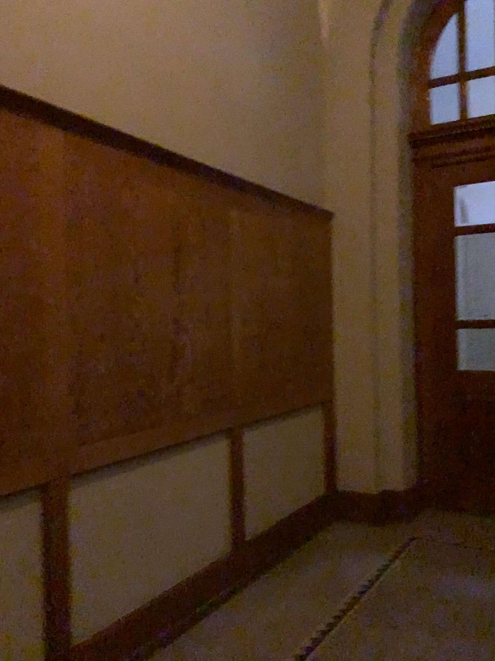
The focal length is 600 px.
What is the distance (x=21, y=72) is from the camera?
2194 mm

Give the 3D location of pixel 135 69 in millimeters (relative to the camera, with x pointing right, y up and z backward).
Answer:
(-509, 1184, -2735)

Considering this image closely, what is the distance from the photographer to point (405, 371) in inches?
183

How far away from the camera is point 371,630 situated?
2825mm

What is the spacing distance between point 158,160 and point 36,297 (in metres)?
0.99

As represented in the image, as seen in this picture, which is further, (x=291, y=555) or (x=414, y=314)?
(x=414, y=314)

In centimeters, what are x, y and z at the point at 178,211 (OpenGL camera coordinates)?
(-34, 58, -296)

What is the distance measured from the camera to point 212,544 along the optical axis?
3.22 m

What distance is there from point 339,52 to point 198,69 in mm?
1652

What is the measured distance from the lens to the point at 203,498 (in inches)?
125

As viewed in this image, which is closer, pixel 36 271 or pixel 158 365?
pixel 36 271

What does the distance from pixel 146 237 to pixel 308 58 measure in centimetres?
236

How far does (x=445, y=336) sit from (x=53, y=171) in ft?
10.7

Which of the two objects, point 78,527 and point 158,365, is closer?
point 78,527

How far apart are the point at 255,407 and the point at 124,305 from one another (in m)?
1.31

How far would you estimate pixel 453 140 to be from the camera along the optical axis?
451cm

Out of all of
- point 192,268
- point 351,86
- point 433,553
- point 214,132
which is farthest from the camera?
point 351,86

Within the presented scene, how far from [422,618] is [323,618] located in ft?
1.57

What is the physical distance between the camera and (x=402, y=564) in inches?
141

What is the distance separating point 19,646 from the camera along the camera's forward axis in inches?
84.8

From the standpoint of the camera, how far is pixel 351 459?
4.44 metres

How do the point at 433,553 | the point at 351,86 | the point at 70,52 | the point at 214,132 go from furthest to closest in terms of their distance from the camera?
the point at 351,86 > the point at 433,553 > the point at 214,132 > the point at 70,52

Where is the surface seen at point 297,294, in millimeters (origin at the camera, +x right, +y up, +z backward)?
(341, 247, -4121)
